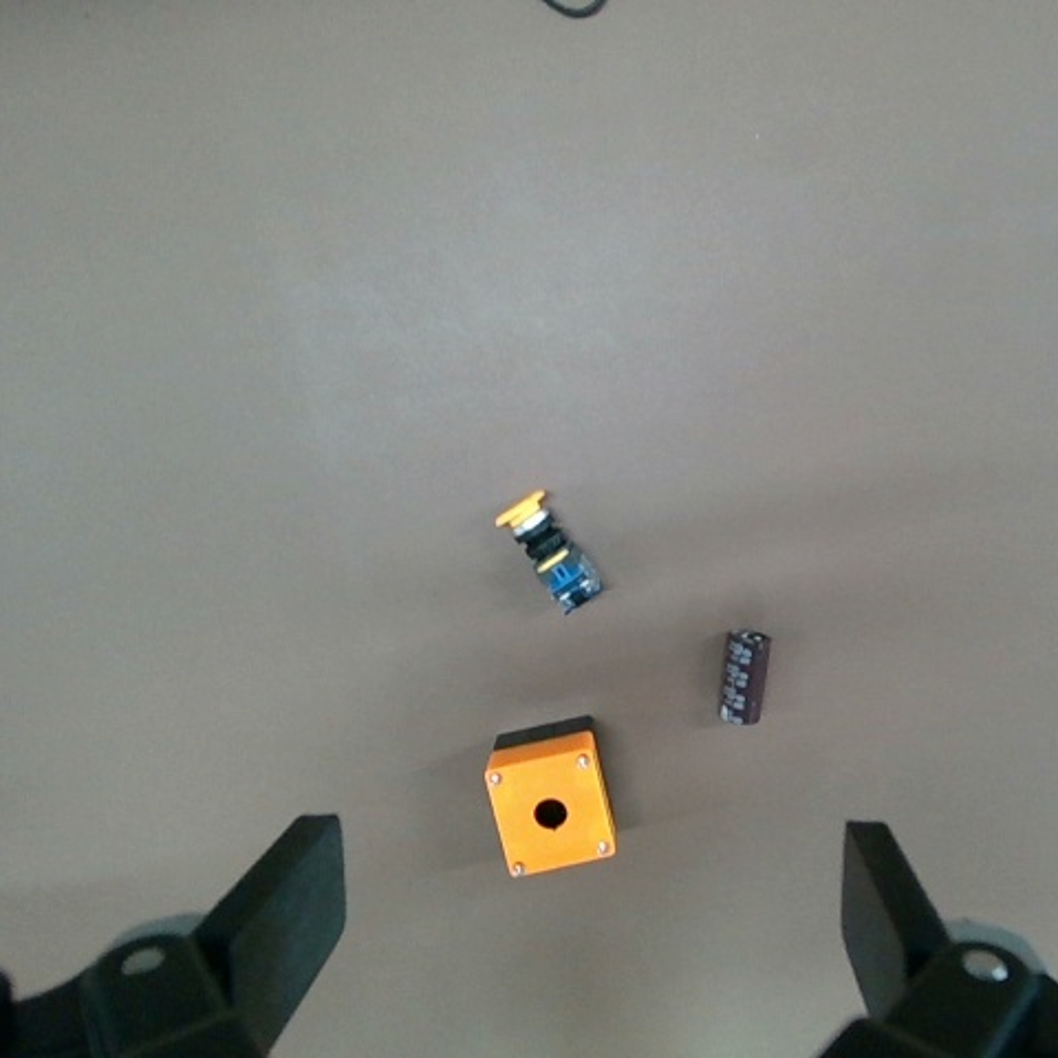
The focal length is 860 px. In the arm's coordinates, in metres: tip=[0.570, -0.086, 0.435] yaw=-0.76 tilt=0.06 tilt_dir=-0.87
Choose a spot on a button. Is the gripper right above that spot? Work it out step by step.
Button: at (545, 549)
Where the gripper would land: (602, 542)
Gap right in the picture: about -0.038 m
Gap up in the picture: about -0.001 m
Picture right, in the arm's axes = (cos(yaw), sin(yaw)) = (cos(-0.76), sin(-0.76)) = (0.725, -0.689)
Picture up, in the arm's axes = (-sin(yaw), cos(yaw)) = (0.689, 0.725)
Move = gap right * picture right + gap up * picture up = -0.038 * (0.725, -0.689) + (-0.001) * (0.689, 0.725) = (-0.028, 0.025) m
Goal = tip + move = (0.570, -0.086) + (-0.028, 0.025) = (0.542, -0.061) m
Distance to move = sqrt((-0.028)^2 + 0.025^2) = 0.038 m
Lined up (within 0.02 m)? 0.038 >= 0.02, so no
